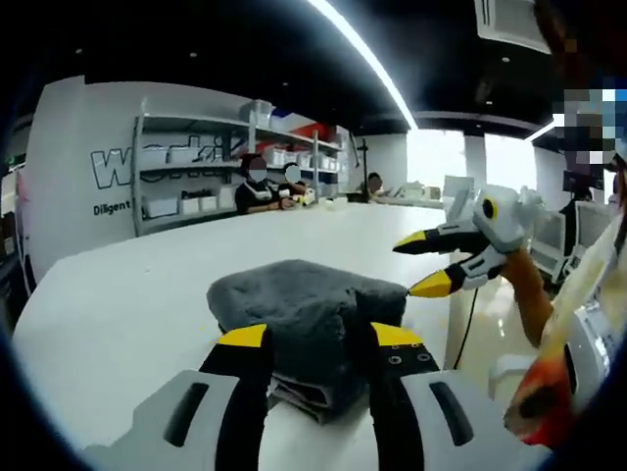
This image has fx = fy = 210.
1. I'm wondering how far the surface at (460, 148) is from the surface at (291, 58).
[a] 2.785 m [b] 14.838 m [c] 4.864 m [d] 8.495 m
c
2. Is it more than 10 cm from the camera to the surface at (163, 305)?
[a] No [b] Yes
b
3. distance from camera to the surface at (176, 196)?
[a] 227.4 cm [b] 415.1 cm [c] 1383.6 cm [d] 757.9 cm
a
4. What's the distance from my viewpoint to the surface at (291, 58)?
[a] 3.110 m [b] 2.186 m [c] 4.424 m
b
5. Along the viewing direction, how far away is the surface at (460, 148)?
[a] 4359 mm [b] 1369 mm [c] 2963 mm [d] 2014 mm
a
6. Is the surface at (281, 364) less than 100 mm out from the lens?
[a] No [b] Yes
a
